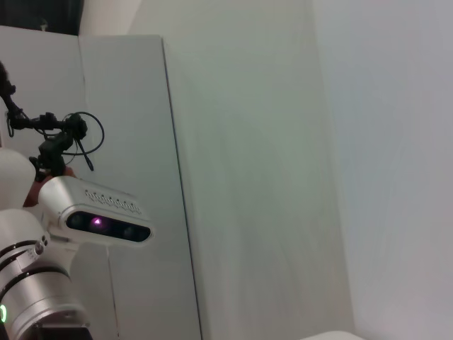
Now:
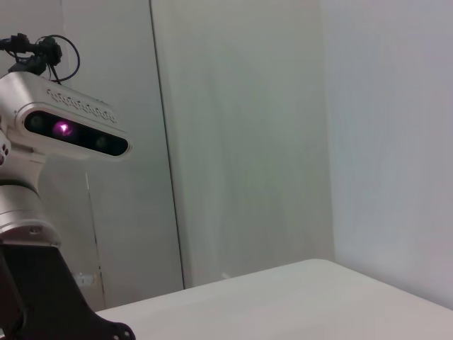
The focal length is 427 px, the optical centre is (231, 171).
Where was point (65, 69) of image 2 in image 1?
[89, 142]
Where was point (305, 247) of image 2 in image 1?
[325, 313]
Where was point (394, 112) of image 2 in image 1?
[398, 184]
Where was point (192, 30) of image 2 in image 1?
[208, 102]
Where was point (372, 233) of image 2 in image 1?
[388, 301]
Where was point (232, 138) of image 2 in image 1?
[248, 203]
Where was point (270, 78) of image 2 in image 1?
[281, 147]
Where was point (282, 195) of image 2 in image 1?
[299, 260]
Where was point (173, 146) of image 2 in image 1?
[190, 210]
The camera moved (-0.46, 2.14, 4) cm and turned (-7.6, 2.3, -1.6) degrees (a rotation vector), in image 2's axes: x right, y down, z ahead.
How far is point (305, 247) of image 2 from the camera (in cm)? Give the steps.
In image 1: (325, 313)
Lens distortion: small
Without the rotation = (325, 313) rotated by (7.6, -2.3, 1.6) degrees = (301, 254)
Disparity in y = 254 - 247 = 7 px, too small to triangulate
Estimated depth: about 105.6 cm
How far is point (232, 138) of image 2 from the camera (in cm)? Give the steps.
In image 1: (248, 203)
Lens distortion: small
Without the rotation = (248, 203) rotated by (7.6, -2.3, 1.6) degrees = (231, 146)
Disparity in y = 146 - 138 = 8 px, too small to triangulate
Estimated depth: about 129.6 cm
